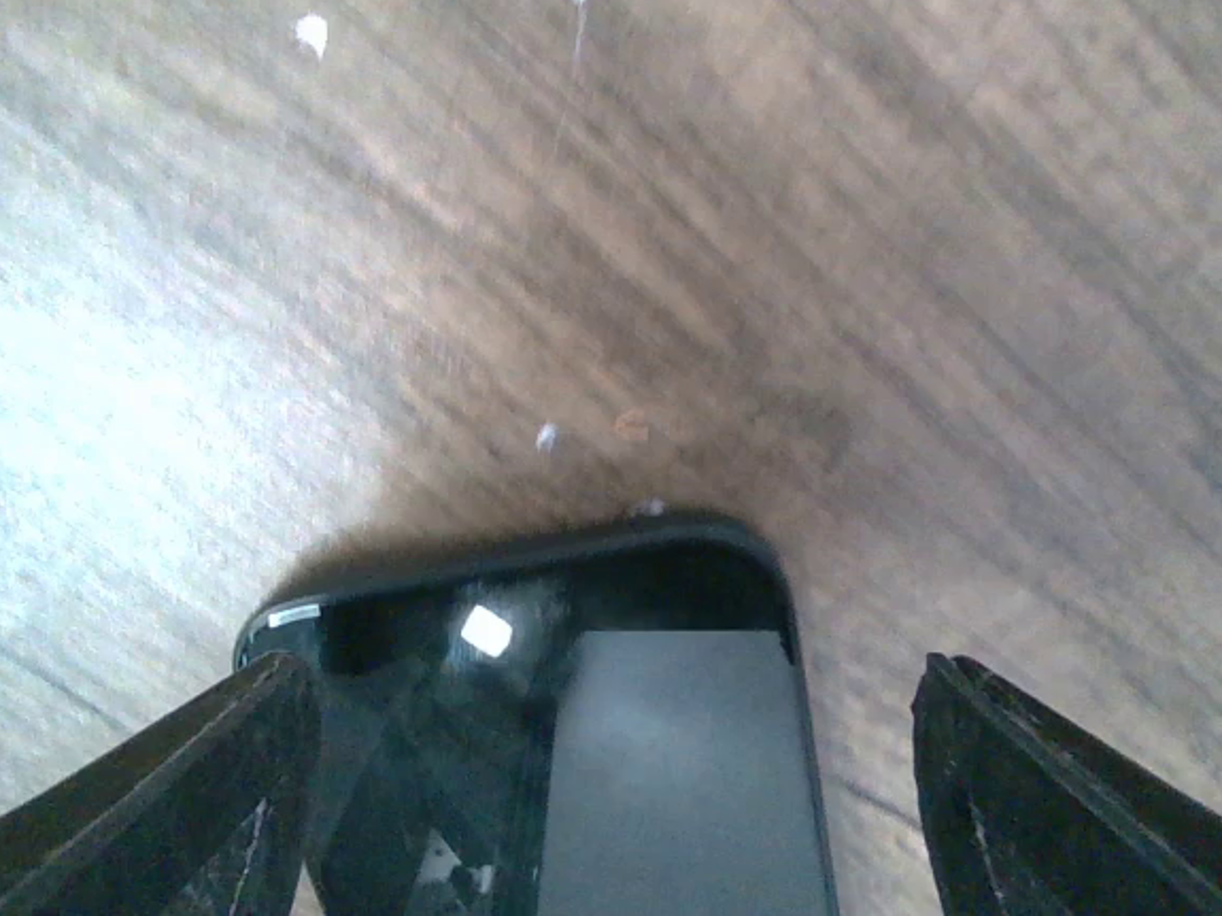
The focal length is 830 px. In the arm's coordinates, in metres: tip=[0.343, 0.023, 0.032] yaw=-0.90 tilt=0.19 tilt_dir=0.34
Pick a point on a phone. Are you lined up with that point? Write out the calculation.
Phone: at (570, 730)
Spot straight below the gripper: (614, 656)
Error right in the image ≈ -0.006 m
Error up in the image ≈ -0.011 m
Image right, in the arm's axes = (cos(yaw), sin(yaw)) = (cos(-0.90), sin(-0.90)) = (0.622, -0.783)
Image up, in the arm's axes = (-sin(yaw), cos(yaw)) = (0.783, 0.622)
Move = error right × image right + error up × image up = -0.006 × (0.622, -0.783) + (-0.011) × (0.783, 0.622) = (-0.012, -0.002) m
Goal = tip + move = (0.343, 0.023) + (-0.012, -0.002) = (0.331, 0.021) m
Distance to move = √((-0.012)² + (-0.002)²) = 0.012 m
Lined up (within 0.02 m)? 0.012 < 0.02, so yes
